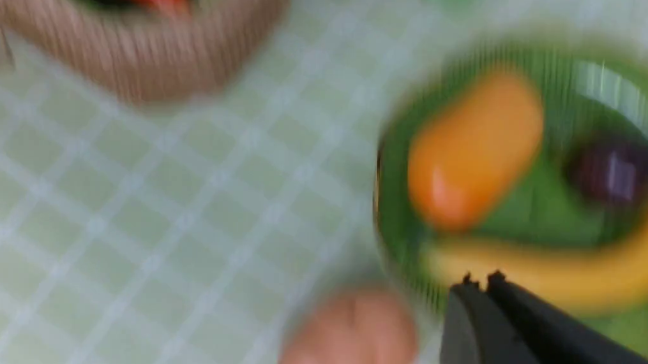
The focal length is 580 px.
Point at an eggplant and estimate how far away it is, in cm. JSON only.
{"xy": [610, 165], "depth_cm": 34.9}
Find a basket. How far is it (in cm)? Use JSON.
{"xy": [159, 60], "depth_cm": 32.2}
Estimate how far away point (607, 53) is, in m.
0.39
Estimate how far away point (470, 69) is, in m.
0.40
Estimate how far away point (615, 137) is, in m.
0.35
